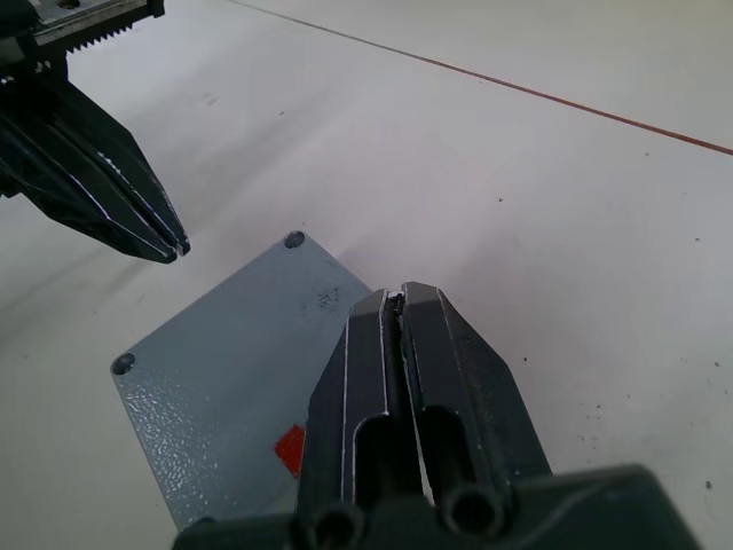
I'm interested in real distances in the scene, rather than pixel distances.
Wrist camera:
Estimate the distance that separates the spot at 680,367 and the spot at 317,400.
13.0 centimeters.

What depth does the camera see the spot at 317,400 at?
7.1 centimeters.

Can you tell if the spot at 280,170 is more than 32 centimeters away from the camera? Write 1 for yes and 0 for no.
0

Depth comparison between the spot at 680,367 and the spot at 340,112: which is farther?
The spot at 340,112.

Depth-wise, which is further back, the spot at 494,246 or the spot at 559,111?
The spot at 559,111.

